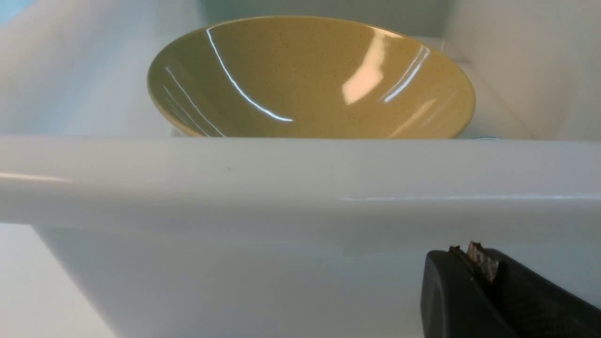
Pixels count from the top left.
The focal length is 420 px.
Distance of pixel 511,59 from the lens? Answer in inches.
16.5 in, roughly.
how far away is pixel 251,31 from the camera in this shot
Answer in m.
0.363 m from the camera.
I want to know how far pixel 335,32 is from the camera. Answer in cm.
Around 36.9 cm.
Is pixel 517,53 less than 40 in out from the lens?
yes
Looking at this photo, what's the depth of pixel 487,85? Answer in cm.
It's 46.3 cm away.
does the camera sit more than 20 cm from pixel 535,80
yes
